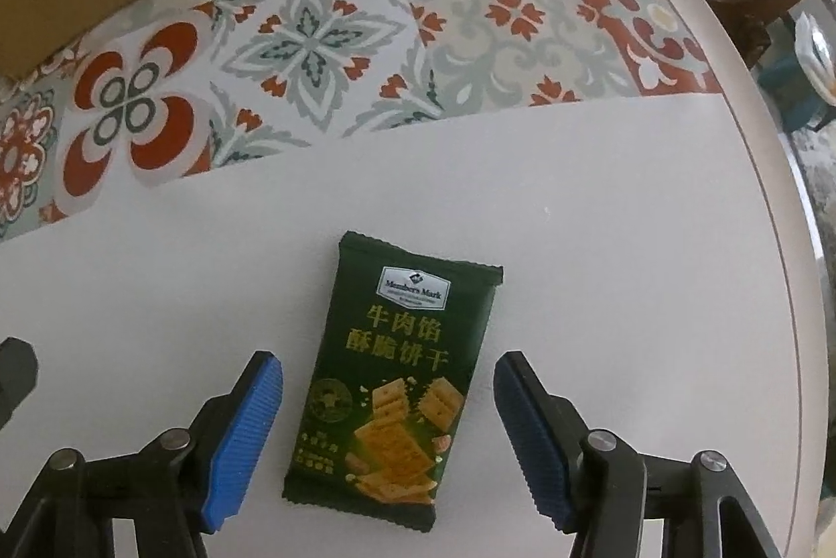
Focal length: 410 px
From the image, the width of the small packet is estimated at 4.5 centimetres.
